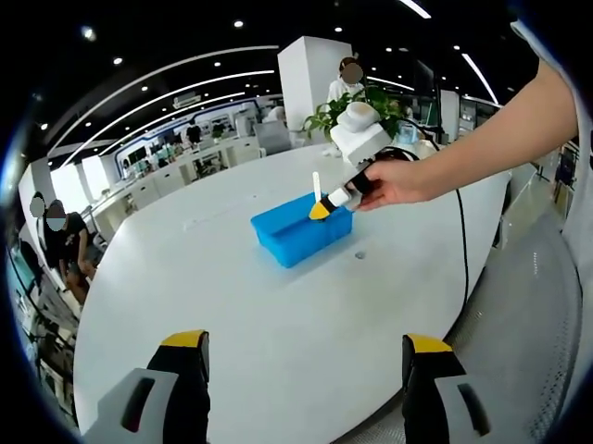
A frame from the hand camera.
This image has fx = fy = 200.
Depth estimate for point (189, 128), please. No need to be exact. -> About 3.74 meters
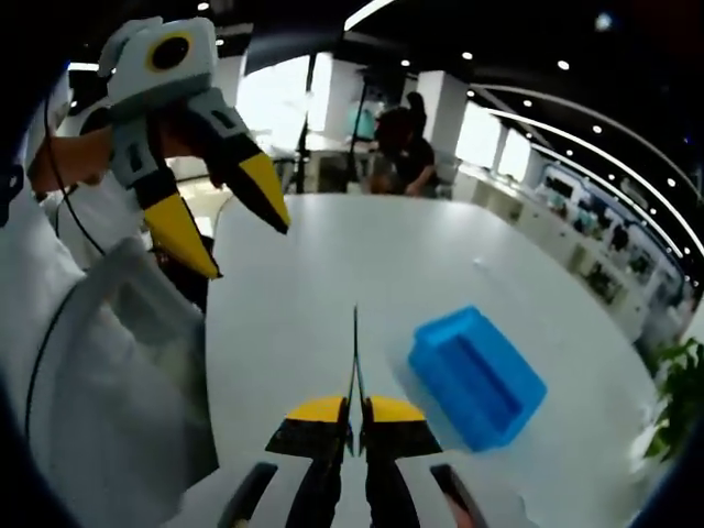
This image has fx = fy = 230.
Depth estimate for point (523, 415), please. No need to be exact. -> About 0.18 meters
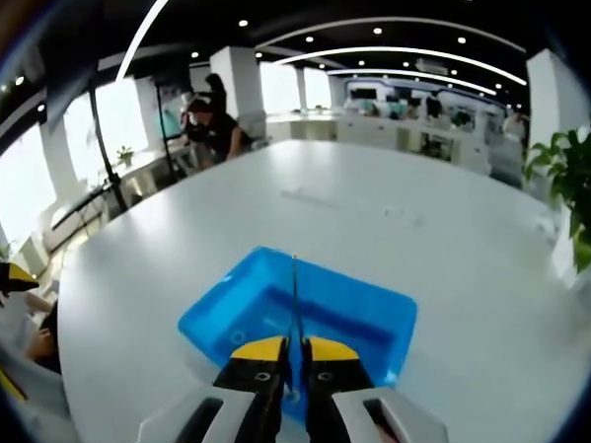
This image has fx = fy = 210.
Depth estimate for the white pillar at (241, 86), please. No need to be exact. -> About 3.04 meters
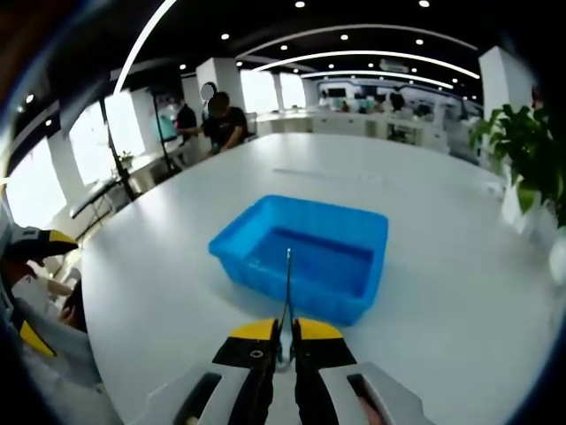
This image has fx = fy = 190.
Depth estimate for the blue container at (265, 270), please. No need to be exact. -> About 0.16 meters
